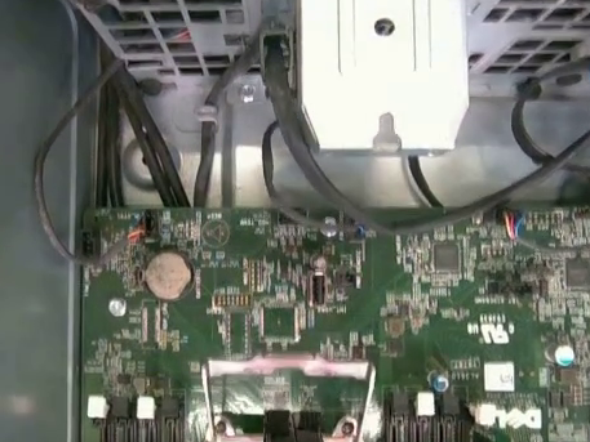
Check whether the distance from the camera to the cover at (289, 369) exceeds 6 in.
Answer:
Yes
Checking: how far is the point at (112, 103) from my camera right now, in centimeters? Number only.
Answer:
24.1
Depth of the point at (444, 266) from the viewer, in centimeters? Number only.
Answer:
23.1
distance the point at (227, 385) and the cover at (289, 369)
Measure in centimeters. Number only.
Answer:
2.8
